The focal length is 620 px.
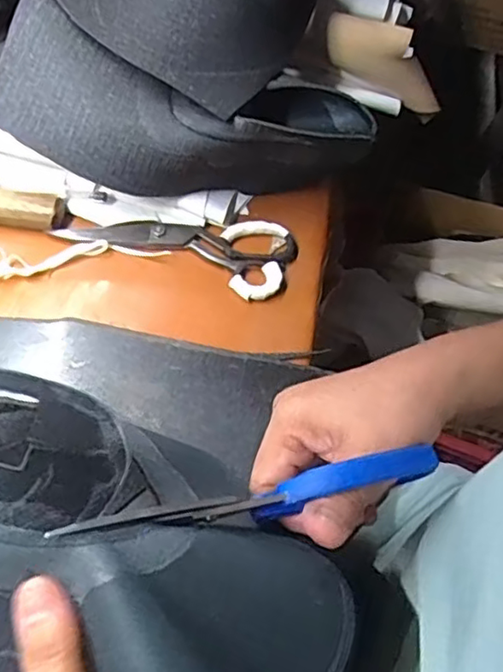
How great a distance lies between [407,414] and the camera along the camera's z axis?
31.0 centimetres

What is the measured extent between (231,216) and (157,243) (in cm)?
6.6

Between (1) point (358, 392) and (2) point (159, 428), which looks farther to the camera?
(2) point (159, 428)

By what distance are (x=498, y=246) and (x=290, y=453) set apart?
756 mm

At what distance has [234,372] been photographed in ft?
1.38

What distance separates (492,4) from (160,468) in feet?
3.64

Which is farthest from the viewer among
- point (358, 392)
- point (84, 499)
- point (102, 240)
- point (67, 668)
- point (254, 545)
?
point (102, 240)

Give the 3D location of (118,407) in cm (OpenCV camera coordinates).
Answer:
(-8.7, 4.4, 40.0)

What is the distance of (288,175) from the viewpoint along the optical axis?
19.42 inches

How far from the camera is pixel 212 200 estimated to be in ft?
1.61

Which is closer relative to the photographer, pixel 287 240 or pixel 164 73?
pixel 164 73

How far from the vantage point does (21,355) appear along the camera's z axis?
40.5 cm

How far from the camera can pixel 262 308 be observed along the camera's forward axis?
472mm

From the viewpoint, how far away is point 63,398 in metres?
0.29

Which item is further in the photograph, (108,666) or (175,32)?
(175,32)

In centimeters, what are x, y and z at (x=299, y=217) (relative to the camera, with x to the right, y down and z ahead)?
(3.8, -9.9, 50.5)

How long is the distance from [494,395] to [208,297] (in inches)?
8.74

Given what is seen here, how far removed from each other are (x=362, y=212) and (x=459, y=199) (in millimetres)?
169

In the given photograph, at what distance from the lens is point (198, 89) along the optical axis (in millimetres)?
411

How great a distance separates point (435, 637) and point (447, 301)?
573 millimetres

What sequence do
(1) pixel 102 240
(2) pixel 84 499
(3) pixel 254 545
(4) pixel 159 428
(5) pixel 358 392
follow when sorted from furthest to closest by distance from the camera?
(1) pixel 102 240 → (4) pixel 159 428 → (5) pixel 358 392 → (3) pixel 254 545 → (2) pixel 84 499

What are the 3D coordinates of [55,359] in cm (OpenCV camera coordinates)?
(-13.0, 1.4, 40.4)

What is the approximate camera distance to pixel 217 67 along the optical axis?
0.42 m
